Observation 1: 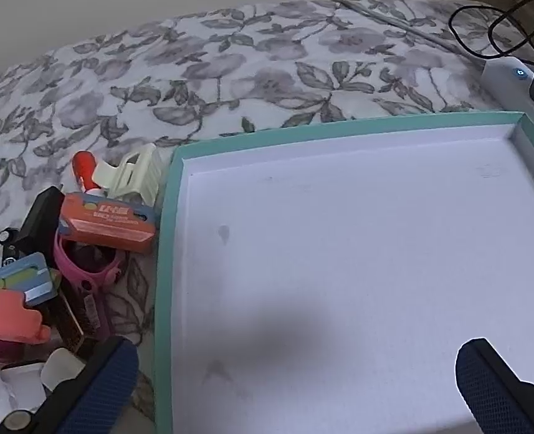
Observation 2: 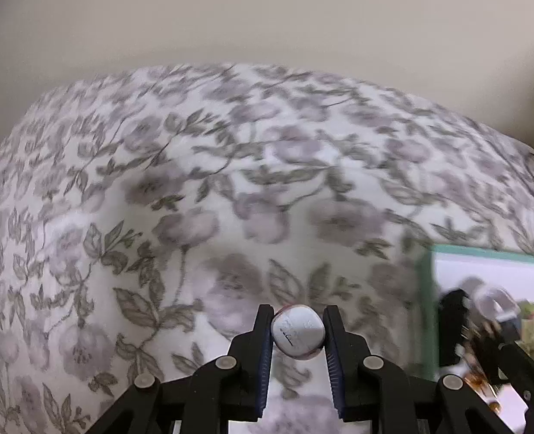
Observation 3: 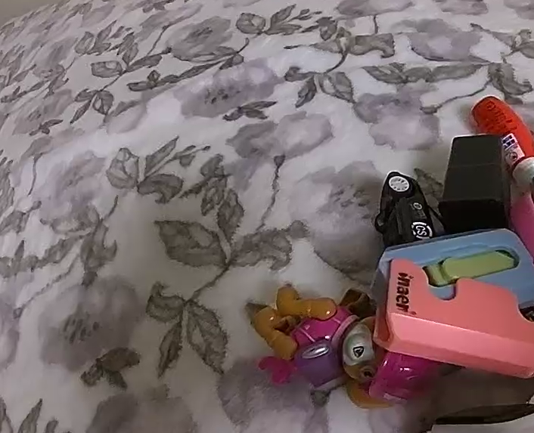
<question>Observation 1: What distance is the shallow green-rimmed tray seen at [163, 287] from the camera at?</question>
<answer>Approx. 221 millimetres</answer>
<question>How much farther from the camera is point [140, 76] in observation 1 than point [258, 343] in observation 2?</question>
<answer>321 millimetres</answer>
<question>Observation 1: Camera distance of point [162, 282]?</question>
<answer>Approx. 222 millimetres</answer>
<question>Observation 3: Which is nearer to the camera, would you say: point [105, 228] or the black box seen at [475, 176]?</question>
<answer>The black box seen at [475, 176]</answer>
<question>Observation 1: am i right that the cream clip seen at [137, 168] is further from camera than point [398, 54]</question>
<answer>No</answer>
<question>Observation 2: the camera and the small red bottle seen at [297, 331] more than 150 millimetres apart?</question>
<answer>No</answer>
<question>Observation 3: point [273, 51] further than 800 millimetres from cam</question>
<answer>No</answer>
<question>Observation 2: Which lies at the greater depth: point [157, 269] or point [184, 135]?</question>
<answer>Point [184, 135]</answer>
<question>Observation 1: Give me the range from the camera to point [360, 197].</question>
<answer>Approx. 268 millimetres</answer>
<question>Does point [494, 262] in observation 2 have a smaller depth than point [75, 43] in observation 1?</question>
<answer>Yes</answer>
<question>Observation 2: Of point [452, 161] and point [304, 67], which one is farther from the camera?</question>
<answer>Point [304, 67]</answer>
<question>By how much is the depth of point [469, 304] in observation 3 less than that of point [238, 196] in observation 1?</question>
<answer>129 millimetres</answer>
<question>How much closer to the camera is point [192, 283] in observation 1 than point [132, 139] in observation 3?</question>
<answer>86 millimetres</answer>
